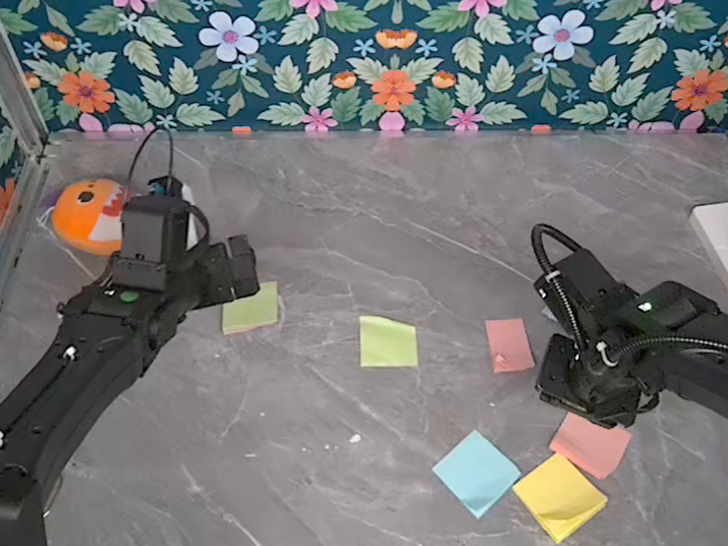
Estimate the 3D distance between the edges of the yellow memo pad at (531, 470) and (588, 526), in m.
0.083
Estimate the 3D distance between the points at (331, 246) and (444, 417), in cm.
29.9
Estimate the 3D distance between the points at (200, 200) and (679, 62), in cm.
77.5
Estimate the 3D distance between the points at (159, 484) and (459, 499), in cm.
35.4
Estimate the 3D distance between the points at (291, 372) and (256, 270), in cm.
21.6
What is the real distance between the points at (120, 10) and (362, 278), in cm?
52.2
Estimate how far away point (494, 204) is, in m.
1.146
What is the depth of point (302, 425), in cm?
92.3
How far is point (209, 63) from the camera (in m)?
1.155
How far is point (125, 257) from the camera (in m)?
0.680
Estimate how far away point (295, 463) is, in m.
0.893
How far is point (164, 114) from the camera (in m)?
1.233
